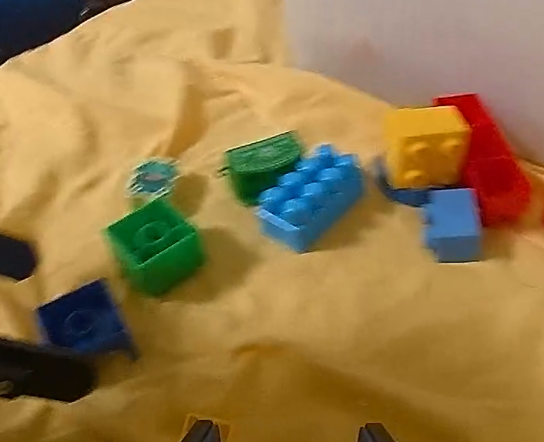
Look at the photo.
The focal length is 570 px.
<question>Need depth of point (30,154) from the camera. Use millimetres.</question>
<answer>303 millimetres</answer>
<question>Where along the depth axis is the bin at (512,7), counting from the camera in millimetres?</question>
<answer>223 millimetres</answer>
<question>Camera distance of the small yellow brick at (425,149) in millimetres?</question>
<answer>227 millimetres</answer>
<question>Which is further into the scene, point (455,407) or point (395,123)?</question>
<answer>Point (395,123)</answer>
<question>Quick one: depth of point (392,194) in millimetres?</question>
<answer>252 millimetres</answer>
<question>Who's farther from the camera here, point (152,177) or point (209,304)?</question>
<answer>Point (152,177)</answer>
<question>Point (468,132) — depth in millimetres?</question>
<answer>250 millimetres</answer>
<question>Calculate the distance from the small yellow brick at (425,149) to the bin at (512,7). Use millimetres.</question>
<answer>78 millimetres</answer>
